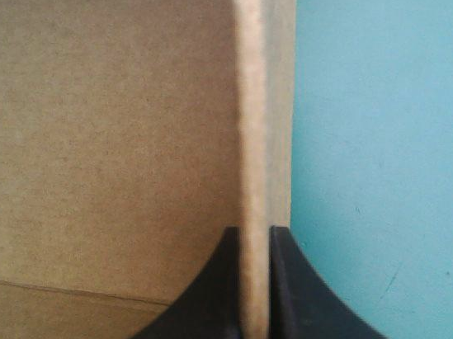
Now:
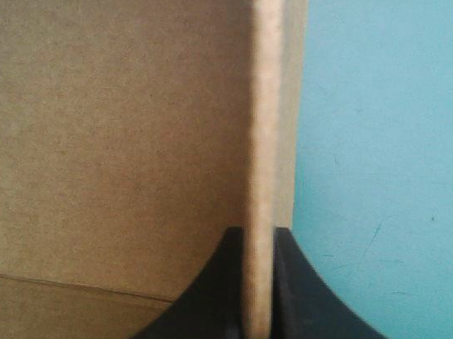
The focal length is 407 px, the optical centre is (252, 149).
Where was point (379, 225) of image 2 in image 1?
[395, 274]
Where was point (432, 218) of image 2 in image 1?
[447, 273]
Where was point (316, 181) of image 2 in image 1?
[336, 226]
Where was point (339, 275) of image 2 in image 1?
hidden
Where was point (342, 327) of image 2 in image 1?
on the gripper
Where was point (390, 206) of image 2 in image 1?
[406, 257]
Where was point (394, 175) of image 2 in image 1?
[410, 227]
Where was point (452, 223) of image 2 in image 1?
out of view
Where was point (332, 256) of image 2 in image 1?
[347, 300]
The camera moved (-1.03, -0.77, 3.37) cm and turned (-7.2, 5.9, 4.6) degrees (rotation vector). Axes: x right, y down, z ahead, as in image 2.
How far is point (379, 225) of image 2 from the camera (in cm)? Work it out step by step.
In image 1: (395, 274)
Lens distortion: small
With the camera's turn undone = (395, 274) rotated by (7.2, -5.9, -4.6) degrees = (353, 208)
Shift in x = 353 − 379 = -26 px
Pixels from centre = 353 − 252 = 101 px
Depth = (focal length × move right − pixels from centre × move ahead) ÷ shift = (407 × (-1.03) − 101 × 3.37) ÷ (-26) = (-419.21 − 340.37) ÷ (-26) = -759.58 ÷ (-26) = 29.2 cm
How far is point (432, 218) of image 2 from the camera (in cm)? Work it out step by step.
In image 1: (447, 273)
Lens distortion: small
With the camera's turn undone = (447, 273) rotated by (7.2, -5.9, -4.6) degrees = (400, 202)
Shift in x = 400 − 432 = -32 px
Pixels from centre = 400 − 252 = 148 px
Depth = (focal length × move right − pixels from centre × move ahead) ÷ shift = (407 × (-1.03) − 148 × 3.37) ÷ (-32) = (-419.21 − 498.76) ÷ (-32) = -917.97 ÷ (-32) = 28.7 cm
